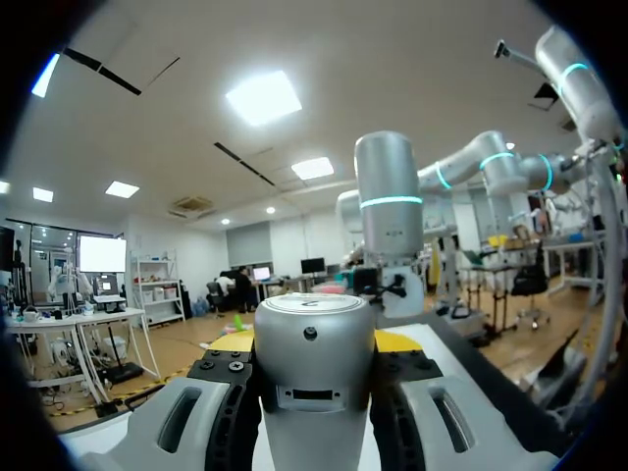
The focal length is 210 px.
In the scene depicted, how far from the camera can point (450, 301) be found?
1897 millimetres

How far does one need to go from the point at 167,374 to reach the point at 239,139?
287.5cm

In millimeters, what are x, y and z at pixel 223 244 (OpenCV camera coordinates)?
(-2825, 70, 5712)

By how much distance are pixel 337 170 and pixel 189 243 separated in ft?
13.465

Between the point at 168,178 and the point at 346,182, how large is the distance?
3.334 meters

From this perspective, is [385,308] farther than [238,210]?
No

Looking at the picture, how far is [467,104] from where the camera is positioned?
1.673 m

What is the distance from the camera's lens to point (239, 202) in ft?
14.255

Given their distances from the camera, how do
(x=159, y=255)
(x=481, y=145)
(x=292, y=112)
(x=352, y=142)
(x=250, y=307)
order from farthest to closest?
(x=250, y=307) → (x=159, y=255) → (x=352, y=142) → (x=292, y=112) → (x=481, y=145)

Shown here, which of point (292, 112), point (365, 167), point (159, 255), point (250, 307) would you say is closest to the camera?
point (365, 167)

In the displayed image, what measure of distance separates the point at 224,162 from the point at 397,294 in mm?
3089

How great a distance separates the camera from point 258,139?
234.6cm

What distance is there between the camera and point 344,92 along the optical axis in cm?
173.7

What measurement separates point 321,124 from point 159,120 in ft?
6.292

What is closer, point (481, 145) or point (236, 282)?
point (481, 145)

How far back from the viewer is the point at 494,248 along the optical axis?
11.192 ft

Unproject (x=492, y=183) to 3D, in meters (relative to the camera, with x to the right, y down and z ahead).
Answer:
(0.479, -0.162, 0.409)

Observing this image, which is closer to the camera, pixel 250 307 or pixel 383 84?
pixel 383 84

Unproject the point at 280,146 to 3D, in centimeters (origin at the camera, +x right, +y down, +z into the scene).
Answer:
(-52.7, -131.1, 260.2)

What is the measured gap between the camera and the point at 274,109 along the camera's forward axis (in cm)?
176.6

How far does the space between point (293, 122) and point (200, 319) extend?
4.406 m

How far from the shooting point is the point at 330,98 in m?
1.814

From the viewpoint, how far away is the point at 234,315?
4.461 metres
